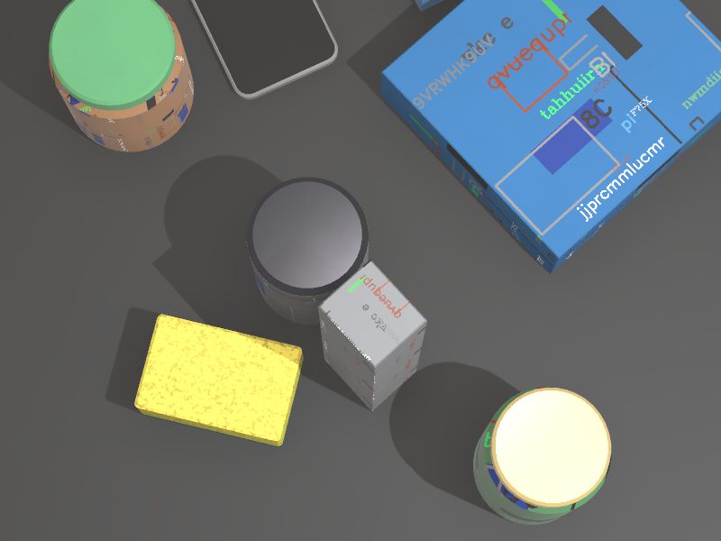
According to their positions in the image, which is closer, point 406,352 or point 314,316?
point 406,352

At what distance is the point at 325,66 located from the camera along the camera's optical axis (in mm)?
1194

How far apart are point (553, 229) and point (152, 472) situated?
0.993ft

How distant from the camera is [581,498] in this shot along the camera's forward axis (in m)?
1.01

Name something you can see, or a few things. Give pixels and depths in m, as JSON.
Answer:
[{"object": "sponge", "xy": [220, 380], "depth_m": 1.111}, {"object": "can", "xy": [305, 245], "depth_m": 1.058}]

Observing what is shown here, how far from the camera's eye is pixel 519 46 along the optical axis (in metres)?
1.15

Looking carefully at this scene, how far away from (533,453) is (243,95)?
0.33 meters

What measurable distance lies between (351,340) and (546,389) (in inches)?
5.18

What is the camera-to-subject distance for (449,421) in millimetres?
1147

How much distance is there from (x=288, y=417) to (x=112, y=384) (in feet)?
0.39

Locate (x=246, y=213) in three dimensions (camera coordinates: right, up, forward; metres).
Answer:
(-0.076, 0.038, 1.175)

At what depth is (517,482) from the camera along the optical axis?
3.313 feet

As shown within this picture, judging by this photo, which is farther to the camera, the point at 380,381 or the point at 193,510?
the point at 193,510

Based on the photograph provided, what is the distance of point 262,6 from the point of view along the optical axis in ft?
3.92

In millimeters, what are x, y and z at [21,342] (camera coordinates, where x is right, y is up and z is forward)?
(-223, -47, 1157)

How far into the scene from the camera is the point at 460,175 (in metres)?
1.17

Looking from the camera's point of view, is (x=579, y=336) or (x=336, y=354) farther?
(x=579, y=336)

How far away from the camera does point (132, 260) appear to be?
1.17m
